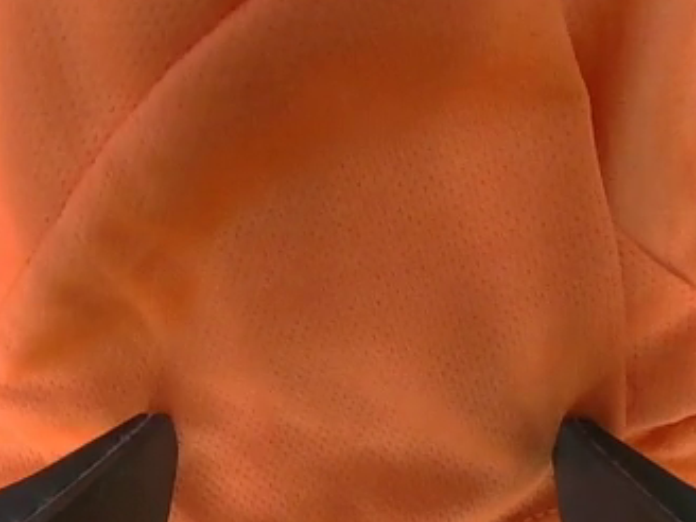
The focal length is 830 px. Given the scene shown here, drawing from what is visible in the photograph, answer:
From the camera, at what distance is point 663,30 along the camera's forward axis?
0.378 feet

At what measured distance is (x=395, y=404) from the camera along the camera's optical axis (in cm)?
13.7

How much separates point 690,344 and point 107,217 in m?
0.095

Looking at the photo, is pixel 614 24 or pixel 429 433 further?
pixel 429 433

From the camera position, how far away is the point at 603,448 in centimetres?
12.4

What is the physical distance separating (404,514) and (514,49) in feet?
0.262

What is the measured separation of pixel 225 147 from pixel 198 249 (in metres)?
0.018

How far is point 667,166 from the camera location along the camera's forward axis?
12.2 centimetres

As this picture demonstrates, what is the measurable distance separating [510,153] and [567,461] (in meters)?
0.053

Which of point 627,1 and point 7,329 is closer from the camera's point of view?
point 627,1

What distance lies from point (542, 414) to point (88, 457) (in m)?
0.072

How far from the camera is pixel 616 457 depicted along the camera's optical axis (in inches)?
4.70

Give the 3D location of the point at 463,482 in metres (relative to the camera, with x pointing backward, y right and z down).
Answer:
(-0.141, 0.020, 0.038)

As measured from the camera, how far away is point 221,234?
132mm

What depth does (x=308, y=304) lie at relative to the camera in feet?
0.437

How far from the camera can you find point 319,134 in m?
0.125

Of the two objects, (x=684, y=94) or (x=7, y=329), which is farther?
(x=7, y=329)

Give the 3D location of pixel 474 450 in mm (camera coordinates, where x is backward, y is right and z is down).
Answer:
(-138, 21, 32)

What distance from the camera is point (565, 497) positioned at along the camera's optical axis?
139 mm

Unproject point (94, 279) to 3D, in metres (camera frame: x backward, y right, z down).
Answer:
(-0.135, -0.041, 0.003)

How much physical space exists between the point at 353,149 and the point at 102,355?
5.6cm
